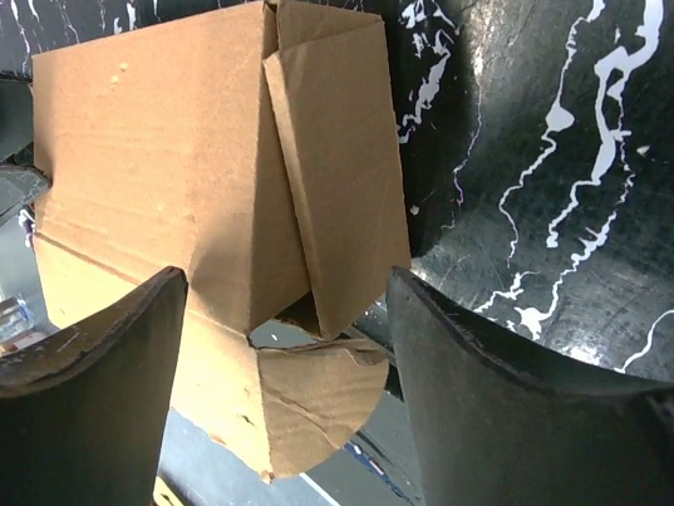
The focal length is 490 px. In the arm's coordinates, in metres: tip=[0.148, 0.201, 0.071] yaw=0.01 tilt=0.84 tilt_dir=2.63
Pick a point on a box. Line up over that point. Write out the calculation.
Box: at (220, 143)
Spot straight below the gripper: (287, 279)
Gap right in the picture ~ -0.022 m
Gap up in the picture ~ 0.039 m
Picture right, in the arm's axes = (cos(yaw), sin(yaw)) = (cos(0.01), sin(0.01)) = (1.000, 0.010)
Picture up, in the arm's axes = (-sin(yaw), cos(yaw)) = (-0.010, 1.000)
Move = gap right * picture right + gap up * picture up = -0.022 * (1.000, 0.010) + 0.039 * (-0.010, 1.000) = (-0.022, 0.039) m
Target = tip + move = (0.148, 0.201) + (-0.022, 0.039) = (0.126, 0.240) m
Length of the move = sqrt((-0.022)**2 + 0.039**2) = 0.045 m
Already lined up (within 0.02 m)? 0.045 >= 0.02, so no
